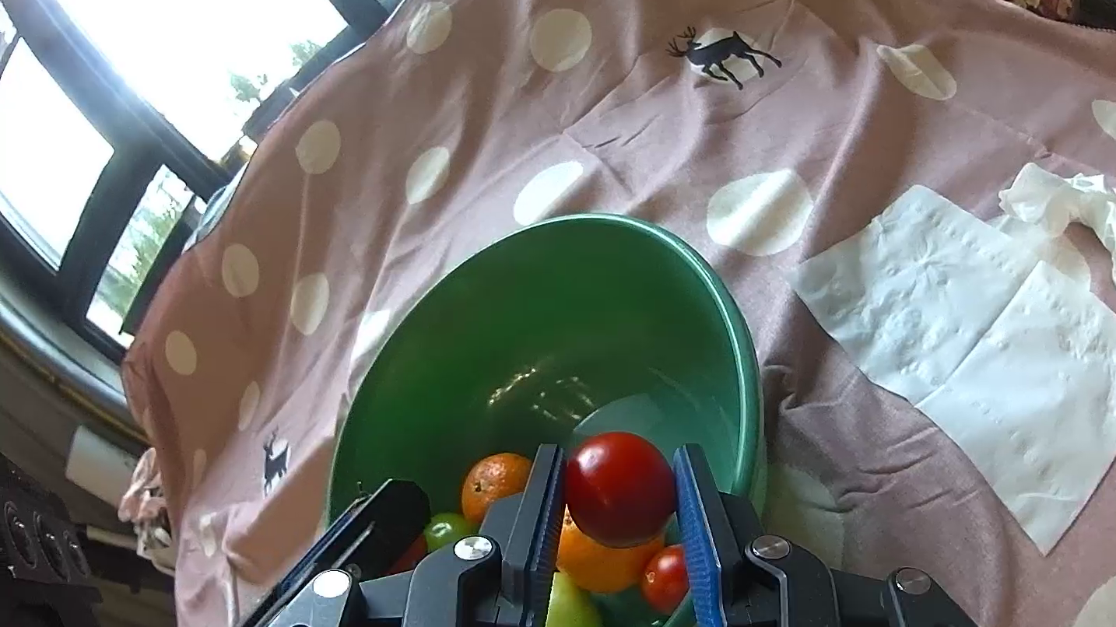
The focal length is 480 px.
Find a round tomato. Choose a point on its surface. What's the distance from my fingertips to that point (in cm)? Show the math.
Where the fingertips would meet: at (624, 467), depth ≈ 12.9 cm
Round tomato: at (620, 483), depth ≈ 11.1 cm
Forward = object depth - fingertip depth = 11.1 - 12.9 = -1.8 cm
Right of the fingertips ≈ -0.1 cm
Down from the fingertips ≈ -0.1 cm
Distance = √(forward² + right² + down²) = √((-1.8)² + (-0.1)² + (-0.1)²) = 1.8 cm
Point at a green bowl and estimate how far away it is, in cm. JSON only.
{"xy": [581, 325], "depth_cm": 23.7}
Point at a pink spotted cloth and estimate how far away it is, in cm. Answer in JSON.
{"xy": [521, 90], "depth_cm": 43.3}
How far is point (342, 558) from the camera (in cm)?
8.0
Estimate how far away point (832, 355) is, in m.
0.195
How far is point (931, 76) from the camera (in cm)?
26.3
